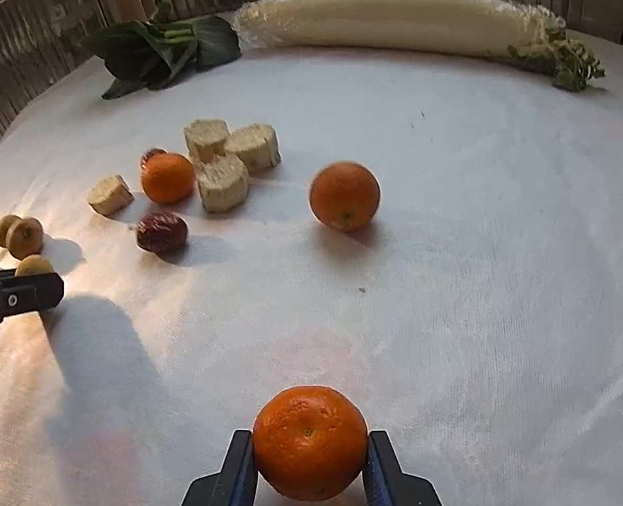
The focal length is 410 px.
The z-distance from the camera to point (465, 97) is 11.2 in.
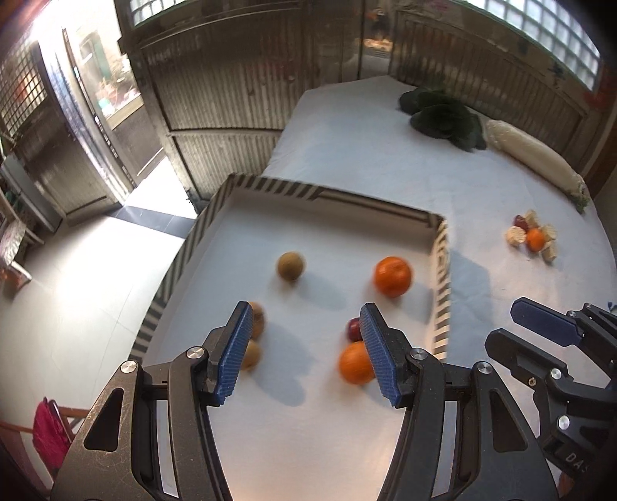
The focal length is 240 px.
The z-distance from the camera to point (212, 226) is 8.9 in.
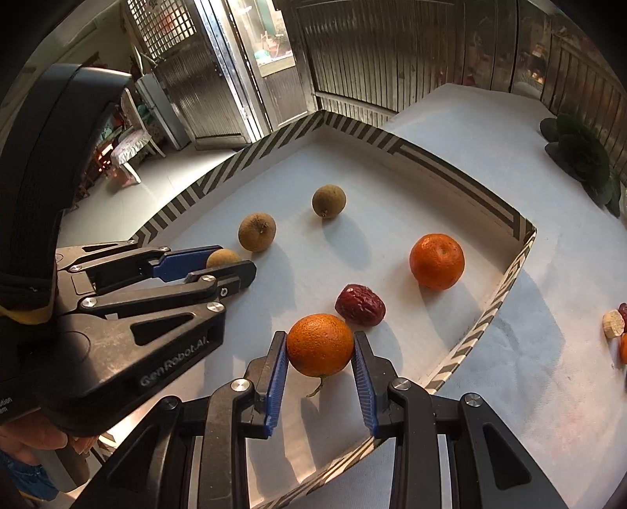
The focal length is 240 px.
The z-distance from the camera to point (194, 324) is 3.1 in.
